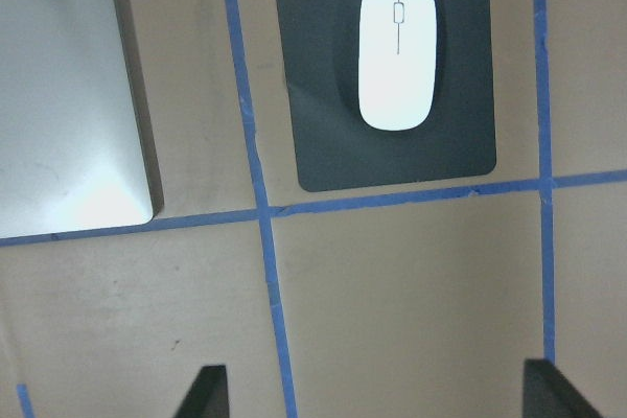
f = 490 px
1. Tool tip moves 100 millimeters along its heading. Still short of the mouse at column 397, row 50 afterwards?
yes
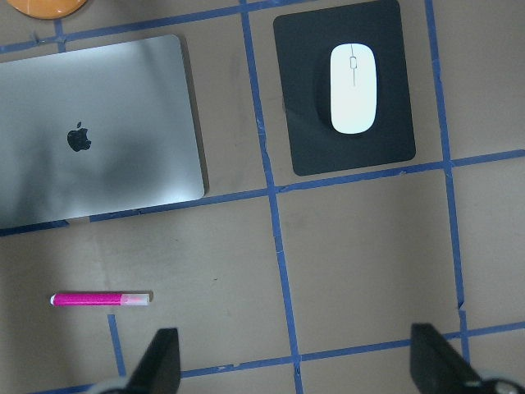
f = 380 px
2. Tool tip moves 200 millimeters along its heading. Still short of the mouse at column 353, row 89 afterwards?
yes
